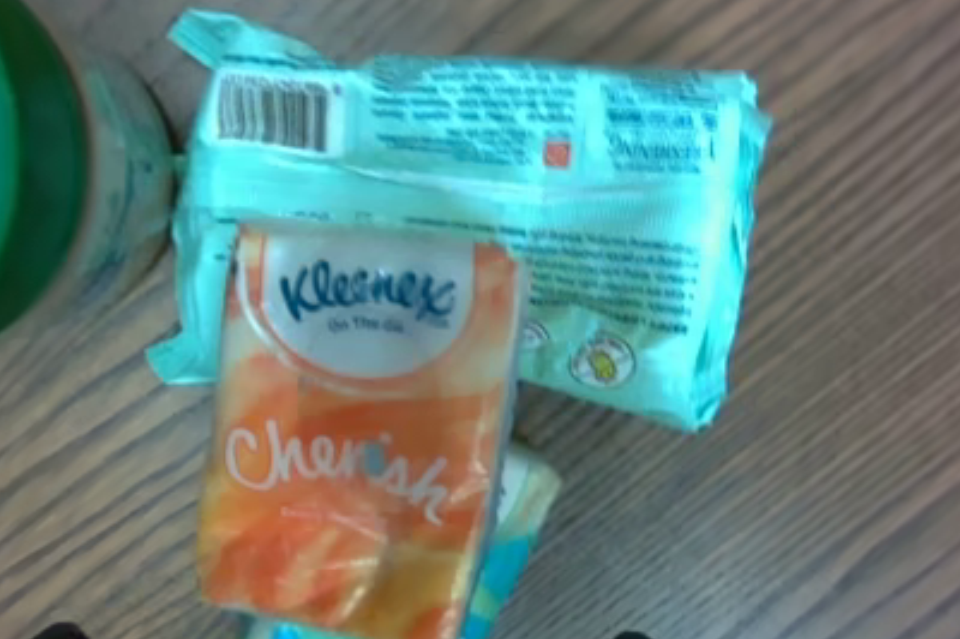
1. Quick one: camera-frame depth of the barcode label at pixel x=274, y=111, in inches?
Around 6.2 in.
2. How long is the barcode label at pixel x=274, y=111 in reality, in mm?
Around 26 mm.
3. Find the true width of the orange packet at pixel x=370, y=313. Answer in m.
Around 0.052 m.
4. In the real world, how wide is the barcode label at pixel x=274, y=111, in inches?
Around 0.5 in.
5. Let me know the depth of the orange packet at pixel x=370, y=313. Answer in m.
Around 0.135 m.
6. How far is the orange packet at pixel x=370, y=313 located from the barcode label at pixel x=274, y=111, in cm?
Around 5.2 cm.
